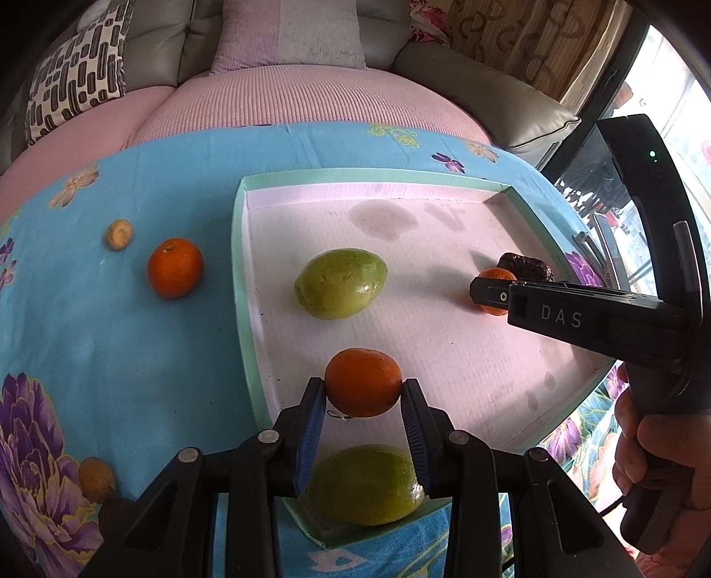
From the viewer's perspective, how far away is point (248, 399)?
0.13 metres

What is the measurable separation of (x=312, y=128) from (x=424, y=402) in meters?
0.33

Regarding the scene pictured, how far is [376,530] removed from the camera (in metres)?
0.09

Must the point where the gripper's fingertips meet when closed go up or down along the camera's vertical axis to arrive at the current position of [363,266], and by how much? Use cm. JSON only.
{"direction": "up", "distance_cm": 6.0}

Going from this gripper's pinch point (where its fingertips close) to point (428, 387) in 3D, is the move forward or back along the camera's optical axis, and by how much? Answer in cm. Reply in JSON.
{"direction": "forward", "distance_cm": 2.5}

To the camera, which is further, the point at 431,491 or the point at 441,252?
the point at 441,252

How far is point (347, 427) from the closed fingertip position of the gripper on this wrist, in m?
0.03

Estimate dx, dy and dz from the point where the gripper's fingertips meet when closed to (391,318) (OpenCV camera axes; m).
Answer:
(0.020, -0.032, 0.042)

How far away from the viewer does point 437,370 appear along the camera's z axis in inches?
6.39

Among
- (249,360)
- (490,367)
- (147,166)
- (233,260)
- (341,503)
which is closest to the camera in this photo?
(341,503)

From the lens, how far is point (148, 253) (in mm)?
156

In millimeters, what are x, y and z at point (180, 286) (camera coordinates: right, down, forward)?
(-108, -16, 137)

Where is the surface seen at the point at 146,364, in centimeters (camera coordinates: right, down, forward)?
(-12.5, 3.0, 12.2)

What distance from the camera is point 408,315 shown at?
177mm

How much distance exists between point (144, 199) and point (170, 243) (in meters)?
0.11

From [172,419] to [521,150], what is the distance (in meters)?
0.75

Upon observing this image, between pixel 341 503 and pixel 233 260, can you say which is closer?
pixel 341 503

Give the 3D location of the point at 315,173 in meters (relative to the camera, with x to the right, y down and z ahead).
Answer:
(-0.035, -0.108, 0.189)

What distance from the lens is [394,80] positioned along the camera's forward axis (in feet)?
1.67

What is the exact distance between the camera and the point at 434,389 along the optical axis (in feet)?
0.51

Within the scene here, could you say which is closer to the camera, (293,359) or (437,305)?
(293,359)

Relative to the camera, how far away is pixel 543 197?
355 millimetres

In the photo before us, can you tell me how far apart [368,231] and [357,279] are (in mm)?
82

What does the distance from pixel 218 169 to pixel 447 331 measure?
250mm

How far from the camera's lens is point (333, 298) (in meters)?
0.14

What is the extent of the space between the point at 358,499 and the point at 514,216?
0.32m

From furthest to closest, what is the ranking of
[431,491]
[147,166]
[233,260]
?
[147,166]
[233,260]
[431,491]
